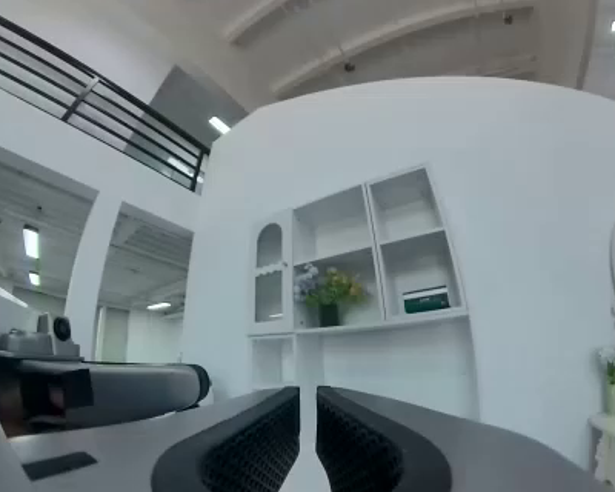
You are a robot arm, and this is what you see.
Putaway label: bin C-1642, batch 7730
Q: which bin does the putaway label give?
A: The label gives bin C-1642.
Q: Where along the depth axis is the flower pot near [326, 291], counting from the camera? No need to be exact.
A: Its depth is about 102 cm.
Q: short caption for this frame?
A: Gripper facing a white wall shelf unit
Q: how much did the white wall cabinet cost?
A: can't tell from a photo
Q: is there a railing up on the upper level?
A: yes, a black one
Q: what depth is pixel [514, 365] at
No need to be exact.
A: It's roughly 63 cm from the lens.
